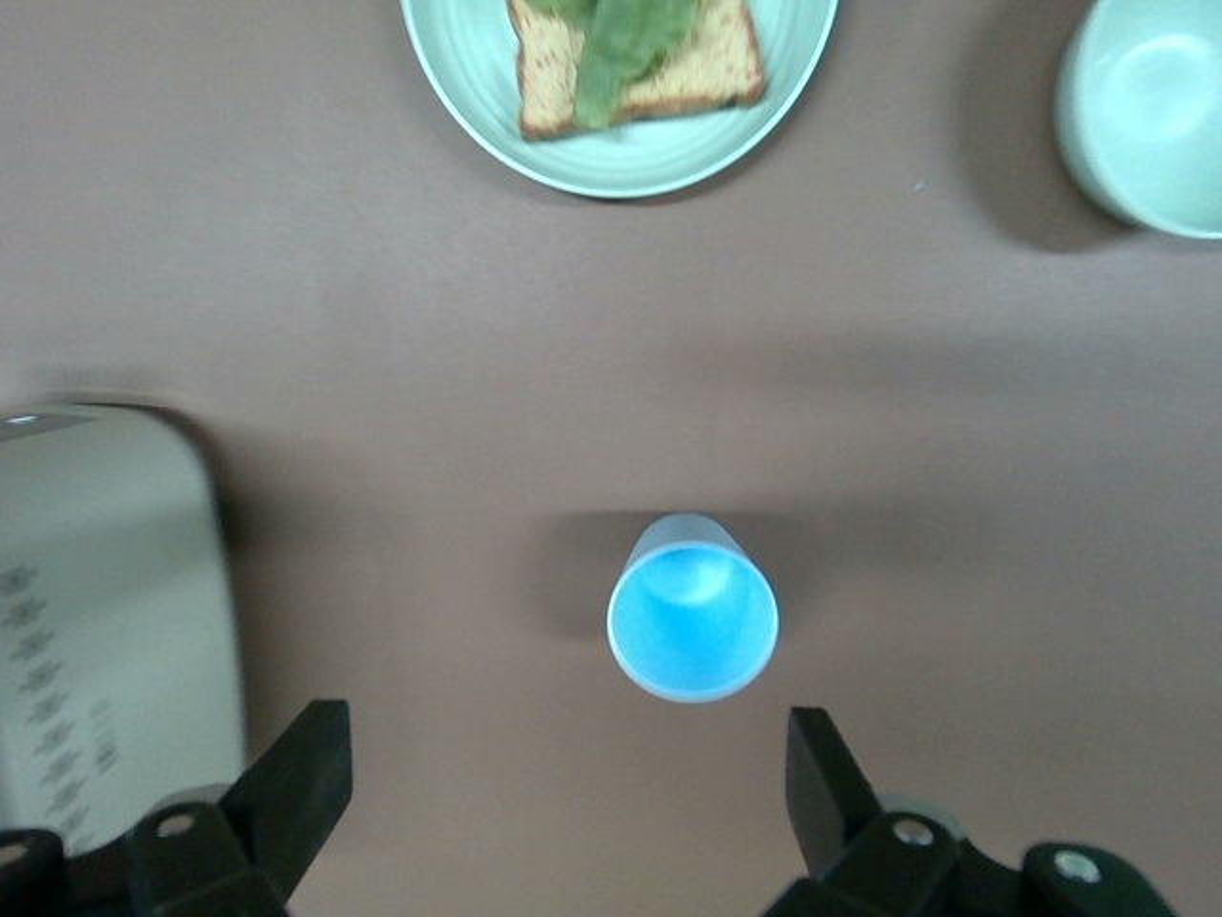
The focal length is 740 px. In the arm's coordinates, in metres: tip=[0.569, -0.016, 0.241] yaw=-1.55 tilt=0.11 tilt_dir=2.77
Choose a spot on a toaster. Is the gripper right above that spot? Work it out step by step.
Toaster: pixel (105, 612)
Where the gripper would land: (617, 494)
Error right in the picture ≈ -0.219 m
Error up in the picture ≈ -0.025 m
Picture right, in the arm's axes = (cos(yaw), sin(yaw)) = (cos(-1.55), sin(-1.55)) = (0.021, -1.000)
Picture up, in the arm's axes = (-sin(yaw), cos(yaw)) = (1.000, 0.021)
Move = error right × picture right + error up × picture up = -0.219 × (0.021, -1.000) + (-0.025) × (1.000, 0.021) = (-0.030, 0.218) m
New position = tip + move = (0.569, -0.016) + (-0.030, 0.218) = (0.539, 0.202) m
Distance to move = √((-0.030)² + 0.218²) = 0.220 m
Lined up (within 0.02 m)? 0.220 ≥ 0.02, so no
